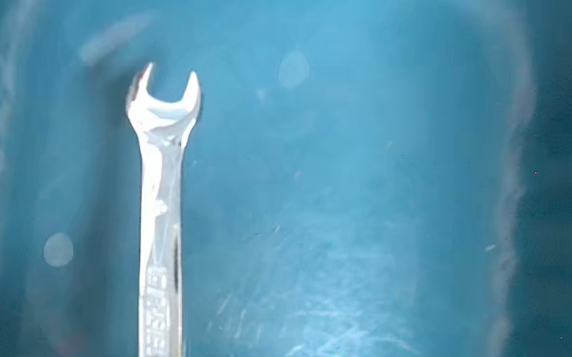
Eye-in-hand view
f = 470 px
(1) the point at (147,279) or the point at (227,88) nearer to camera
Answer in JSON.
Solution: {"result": "point at (147,279)"}
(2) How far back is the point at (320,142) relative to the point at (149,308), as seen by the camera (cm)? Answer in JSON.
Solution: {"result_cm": 3.9}
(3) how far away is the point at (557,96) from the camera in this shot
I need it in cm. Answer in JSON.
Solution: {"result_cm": 13.4}
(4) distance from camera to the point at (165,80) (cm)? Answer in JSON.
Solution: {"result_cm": 12.1}
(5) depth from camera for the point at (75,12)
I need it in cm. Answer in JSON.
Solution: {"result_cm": 11.8}
